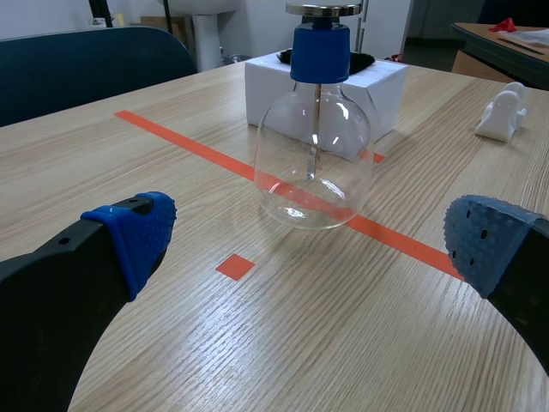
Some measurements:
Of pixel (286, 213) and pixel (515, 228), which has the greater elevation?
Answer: Pixel (515, 228).
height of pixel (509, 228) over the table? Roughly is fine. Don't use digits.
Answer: Twelve centimetres.
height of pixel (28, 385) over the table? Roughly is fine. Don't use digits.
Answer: Eleven centimetres.
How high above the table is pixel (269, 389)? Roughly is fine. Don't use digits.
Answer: Zero centimetres.
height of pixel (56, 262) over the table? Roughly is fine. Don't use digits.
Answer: Thirteen centimetres.
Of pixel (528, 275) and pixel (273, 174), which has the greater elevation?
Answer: Pixel (528, 275).
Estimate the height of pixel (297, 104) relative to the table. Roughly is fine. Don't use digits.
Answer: Nine centimetres.
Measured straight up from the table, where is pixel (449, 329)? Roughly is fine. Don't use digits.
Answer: Zero centimetres.
